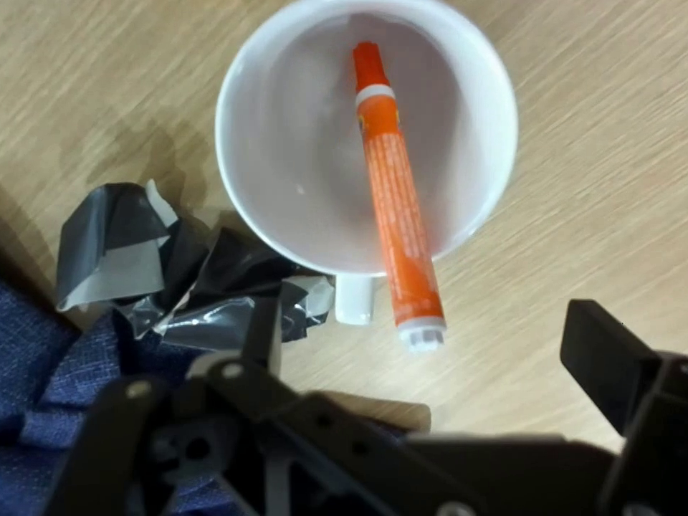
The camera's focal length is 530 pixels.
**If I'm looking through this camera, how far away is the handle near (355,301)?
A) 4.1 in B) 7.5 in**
B

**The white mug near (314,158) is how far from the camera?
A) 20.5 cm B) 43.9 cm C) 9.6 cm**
A

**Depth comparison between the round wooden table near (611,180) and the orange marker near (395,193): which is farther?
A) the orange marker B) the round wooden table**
B

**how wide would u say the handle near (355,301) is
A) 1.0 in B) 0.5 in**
B

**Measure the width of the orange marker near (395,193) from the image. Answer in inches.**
0.5 in

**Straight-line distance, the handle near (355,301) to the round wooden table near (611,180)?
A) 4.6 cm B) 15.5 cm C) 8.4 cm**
B

